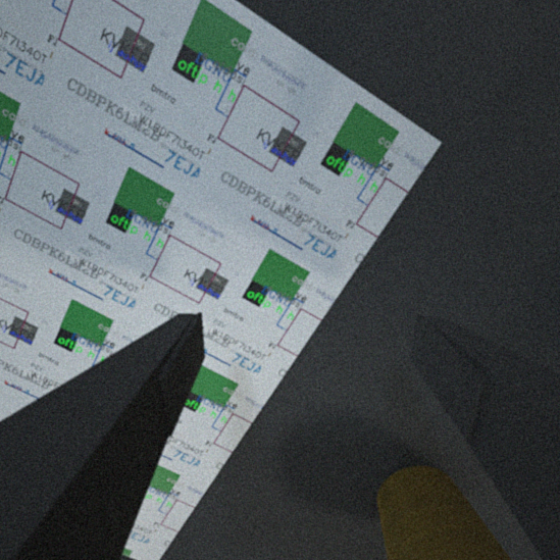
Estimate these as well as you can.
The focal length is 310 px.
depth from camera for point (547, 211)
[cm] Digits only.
14.1
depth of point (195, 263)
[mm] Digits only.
149
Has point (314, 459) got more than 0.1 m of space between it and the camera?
yes
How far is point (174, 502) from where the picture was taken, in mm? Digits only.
189
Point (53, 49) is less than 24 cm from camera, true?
yes
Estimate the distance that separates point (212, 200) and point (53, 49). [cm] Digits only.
8.4
